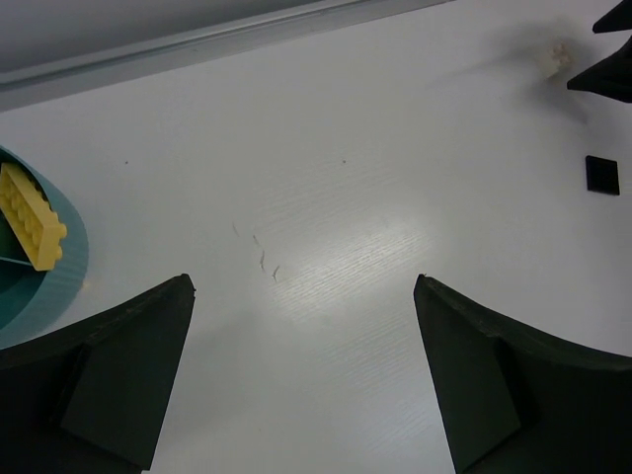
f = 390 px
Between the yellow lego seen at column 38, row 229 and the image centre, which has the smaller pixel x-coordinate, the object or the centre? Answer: The object
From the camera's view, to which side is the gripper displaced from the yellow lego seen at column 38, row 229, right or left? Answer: Right
